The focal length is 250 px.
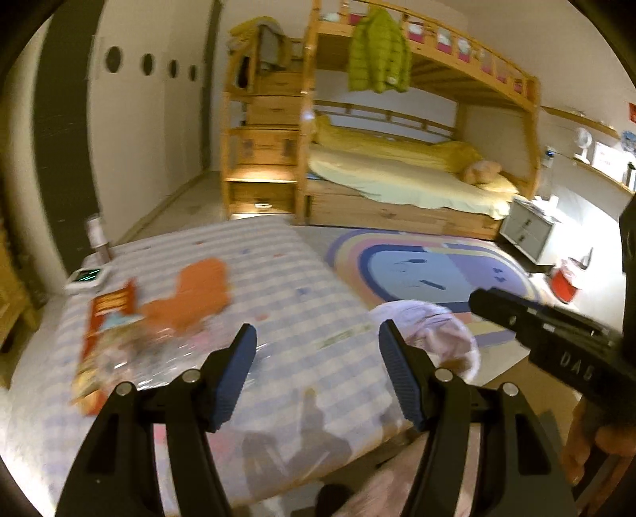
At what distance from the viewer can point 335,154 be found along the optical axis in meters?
1.508

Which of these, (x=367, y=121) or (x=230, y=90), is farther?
(x=367, y=121)

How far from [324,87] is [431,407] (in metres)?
2.808

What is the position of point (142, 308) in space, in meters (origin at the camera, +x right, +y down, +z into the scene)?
(-0.221, 0.050, 0.252)

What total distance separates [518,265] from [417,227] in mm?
858

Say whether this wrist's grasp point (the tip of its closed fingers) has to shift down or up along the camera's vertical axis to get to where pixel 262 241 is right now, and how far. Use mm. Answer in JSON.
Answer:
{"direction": "up", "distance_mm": 85}

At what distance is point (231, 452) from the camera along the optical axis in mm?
150

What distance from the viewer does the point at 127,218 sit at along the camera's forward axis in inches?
44.14

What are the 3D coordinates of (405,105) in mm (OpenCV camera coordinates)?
(996, -1833, 2182)

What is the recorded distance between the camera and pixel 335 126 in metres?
2.235

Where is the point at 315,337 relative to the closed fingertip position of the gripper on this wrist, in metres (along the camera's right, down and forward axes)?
(-0.001, 0.041, 0.136)

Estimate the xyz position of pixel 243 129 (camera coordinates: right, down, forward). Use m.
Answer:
(-0.487, -0.929, 1.387)

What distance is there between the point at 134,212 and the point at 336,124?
82.92 inches

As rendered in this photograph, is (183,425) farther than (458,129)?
No

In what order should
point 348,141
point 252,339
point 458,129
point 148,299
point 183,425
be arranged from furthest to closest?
point 458,129
point 348,141
point 148,299
point 252,339
point 183,425

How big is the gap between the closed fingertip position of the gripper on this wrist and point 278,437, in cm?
11.8

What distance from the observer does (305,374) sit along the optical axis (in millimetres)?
226

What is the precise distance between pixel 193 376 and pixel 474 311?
0.162m

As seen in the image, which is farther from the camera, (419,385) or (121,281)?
(121,281)

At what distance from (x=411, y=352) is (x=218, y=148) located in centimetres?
287.8

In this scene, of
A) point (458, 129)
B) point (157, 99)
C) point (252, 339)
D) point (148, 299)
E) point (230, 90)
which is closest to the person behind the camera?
point (252, 339)

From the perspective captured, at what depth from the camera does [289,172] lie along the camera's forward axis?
1.447 meters

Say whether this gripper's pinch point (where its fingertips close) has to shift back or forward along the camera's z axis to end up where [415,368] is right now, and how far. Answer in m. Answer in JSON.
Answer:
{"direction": "back", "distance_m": 0.051}

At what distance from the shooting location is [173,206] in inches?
63.93

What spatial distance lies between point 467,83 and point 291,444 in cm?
244.0

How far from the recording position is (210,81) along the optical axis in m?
1.818

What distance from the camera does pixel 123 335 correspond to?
191mm
